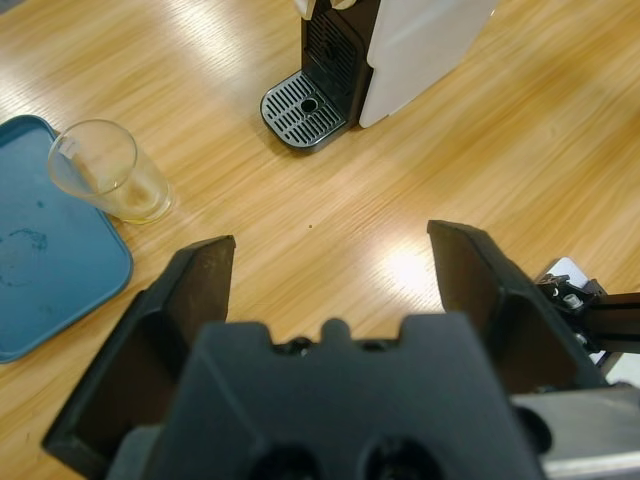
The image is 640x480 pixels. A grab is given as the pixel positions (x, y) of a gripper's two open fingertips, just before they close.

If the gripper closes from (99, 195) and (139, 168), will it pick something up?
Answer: No

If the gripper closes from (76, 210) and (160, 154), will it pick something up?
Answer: Yes

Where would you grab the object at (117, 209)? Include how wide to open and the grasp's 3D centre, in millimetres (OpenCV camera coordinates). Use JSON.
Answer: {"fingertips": [[74, 207], [146, 137]], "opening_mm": 90, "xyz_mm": [-199, -81, 273]}

